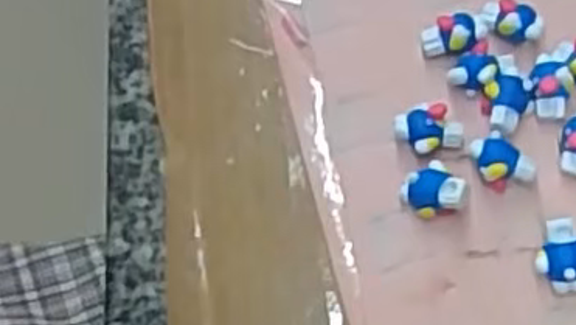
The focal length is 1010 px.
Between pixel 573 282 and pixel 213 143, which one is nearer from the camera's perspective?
pixel 573 282

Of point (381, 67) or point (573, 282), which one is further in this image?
point (381, 67)

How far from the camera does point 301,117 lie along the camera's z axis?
13.08 inches

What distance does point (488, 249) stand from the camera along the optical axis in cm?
30.6

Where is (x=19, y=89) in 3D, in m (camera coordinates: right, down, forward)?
(-0.597, -0.166, 2.368)

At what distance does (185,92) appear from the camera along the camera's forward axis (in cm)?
34.6

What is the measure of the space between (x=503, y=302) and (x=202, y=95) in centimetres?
12.1

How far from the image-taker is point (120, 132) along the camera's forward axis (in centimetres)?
34.8

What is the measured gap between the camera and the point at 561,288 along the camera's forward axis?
295 mm

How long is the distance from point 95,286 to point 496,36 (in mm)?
197

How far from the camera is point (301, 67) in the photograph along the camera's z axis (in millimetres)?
341

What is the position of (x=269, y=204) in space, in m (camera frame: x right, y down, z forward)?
(-0.006, 0.013, 0.324)

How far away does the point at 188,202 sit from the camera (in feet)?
1.083

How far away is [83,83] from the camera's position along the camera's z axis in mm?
2332

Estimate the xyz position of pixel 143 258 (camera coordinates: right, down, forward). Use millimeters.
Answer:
(-45, 30, 328)

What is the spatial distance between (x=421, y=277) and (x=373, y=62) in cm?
7.7

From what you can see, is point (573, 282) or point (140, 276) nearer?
point (573, 282)

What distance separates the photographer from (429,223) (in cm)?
31.2

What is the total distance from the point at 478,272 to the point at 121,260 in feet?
0.369

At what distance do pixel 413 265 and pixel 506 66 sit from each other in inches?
2.83

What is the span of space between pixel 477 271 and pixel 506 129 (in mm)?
46
